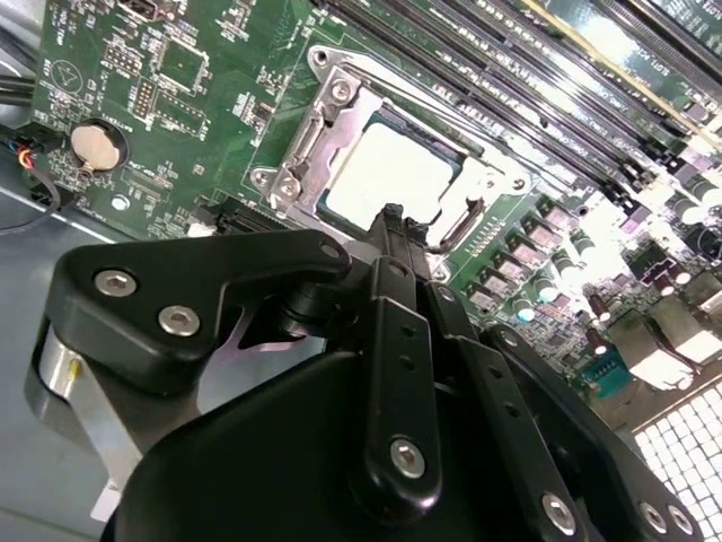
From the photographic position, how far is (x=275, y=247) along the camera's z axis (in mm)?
101

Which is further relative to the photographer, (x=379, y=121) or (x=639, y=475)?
(x=379, y=121)

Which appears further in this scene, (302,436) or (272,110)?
(272,110)

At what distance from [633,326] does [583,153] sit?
93 mm

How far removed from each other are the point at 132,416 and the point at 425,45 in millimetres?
148

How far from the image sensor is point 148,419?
66 millimetres

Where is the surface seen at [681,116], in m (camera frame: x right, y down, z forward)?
(0.118, -0.056, 0.162)

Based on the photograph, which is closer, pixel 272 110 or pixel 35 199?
pixel 272 110

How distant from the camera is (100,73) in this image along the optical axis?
174 millimetres

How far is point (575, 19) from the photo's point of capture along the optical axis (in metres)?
0.149

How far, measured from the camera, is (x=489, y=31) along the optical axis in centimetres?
15.3

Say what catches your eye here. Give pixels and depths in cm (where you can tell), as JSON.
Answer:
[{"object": "cover", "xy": [328, 119], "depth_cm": 17.5}, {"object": "wire lever", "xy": [461, 226]}]

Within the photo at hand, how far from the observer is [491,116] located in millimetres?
170

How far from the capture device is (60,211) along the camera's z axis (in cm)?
20.5

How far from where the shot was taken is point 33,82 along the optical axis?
0.191 m

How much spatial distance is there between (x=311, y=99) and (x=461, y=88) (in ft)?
0.188

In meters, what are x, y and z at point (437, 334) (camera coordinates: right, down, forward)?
(0.019, 0.016, 0.107)
